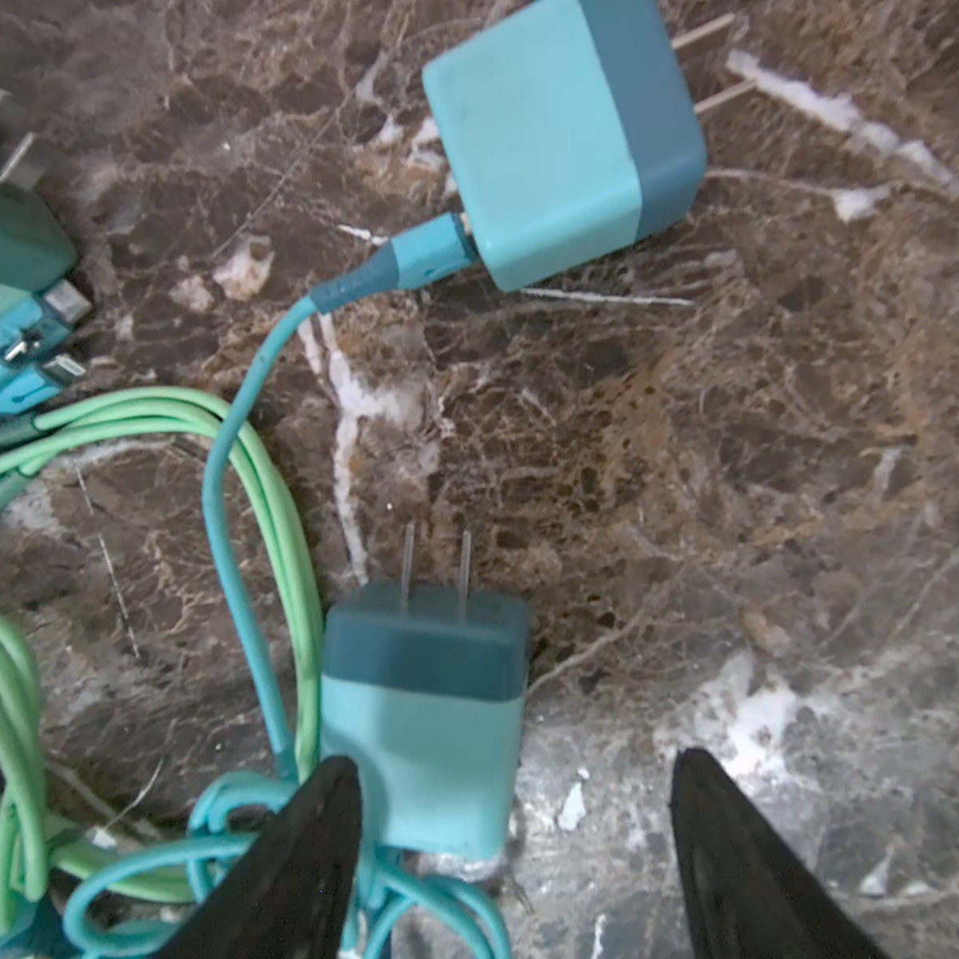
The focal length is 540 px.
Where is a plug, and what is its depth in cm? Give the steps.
Position in the image: (424, 667)
Opposite edges: (322, 679), (524, 700)
Apparent size = sqrt((524 - 322)^2 + (700 - 679)^2) = 203 px
Real size: about 4.1 cm
Distance from the camera = focal length * real size / apparent size = 540 * 4.1 / 203 = 10.9 cm
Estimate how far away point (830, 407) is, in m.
0.121
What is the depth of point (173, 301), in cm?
13.6
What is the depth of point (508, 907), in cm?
13.2
